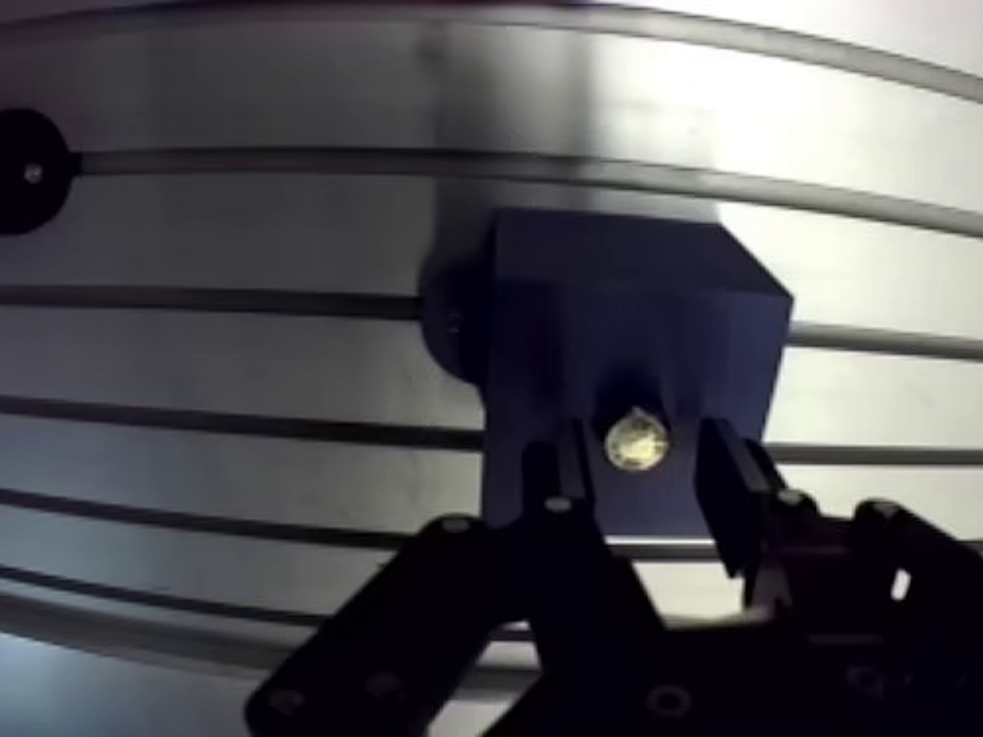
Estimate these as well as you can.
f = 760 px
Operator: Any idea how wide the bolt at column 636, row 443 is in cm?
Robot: 1.6 cm
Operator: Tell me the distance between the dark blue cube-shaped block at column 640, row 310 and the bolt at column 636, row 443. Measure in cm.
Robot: 3.2 cm
